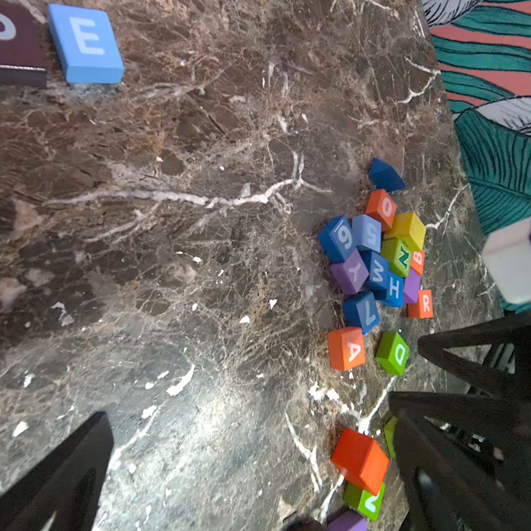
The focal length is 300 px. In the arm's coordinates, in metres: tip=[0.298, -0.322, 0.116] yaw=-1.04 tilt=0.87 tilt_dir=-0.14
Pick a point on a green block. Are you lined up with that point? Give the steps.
Green block: at (363, 502)
Where the gripper would land if lowered vertically: (151, 377)
Gap right in the picture ≈ 0.175 m
Gap up in the picture ≈ -0.109 m
Picture right, in the arm's axes = (cos(yaw), sin(yaw)) = (cos(-1.04), sin(-1.04)) = (0.506, -0.862)
Picture up, in the arm's axes = (-sin(yaw), cos(yaw)) = (0.862, 0.506)
Move = gap right · picture right + gap up · picture up = 0.175 · (0.506, -0.862) + (-0.109) · (0.862, 0.506) = (-0.005, -0.206) m
New position = tip + move = (0.298, -0.322) + (-0.005, -0.206) = (0.293, -0.528) m
Length of the move = √((-0.005)² + (-0.206)²) = 0.206 m
Lined up (within 0.02 m)? 0.206 ≥ 0.02, so no
